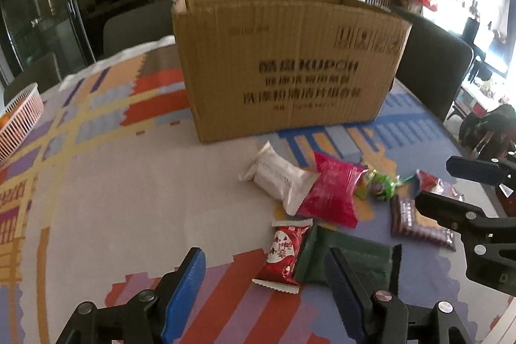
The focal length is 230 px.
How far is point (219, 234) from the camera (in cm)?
19.3
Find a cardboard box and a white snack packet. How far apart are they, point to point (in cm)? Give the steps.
Cardboard box: at (270, 60), depth: about 17.4 cm
White snack packet: at (286, 182), depth: about 19.3 cm
Difference in the image plane: about 10.7 cm
Depth difference = 19.3 - 17.4 = 1.9 cm
Total distance = sqrt(difference in the image plane^2 + depth difference^2) = sqrt(10.7^2 + 1.9^2) = 10.9 cm
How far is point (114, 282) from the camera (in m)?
0.16
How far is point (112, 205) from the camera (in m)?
0.20
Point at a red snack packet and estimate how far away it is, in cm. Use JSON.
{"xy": [329, 199], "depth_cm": 18.6}
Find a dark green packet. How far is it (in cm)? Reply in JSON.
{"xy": [377, 261], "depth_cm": 16.8}
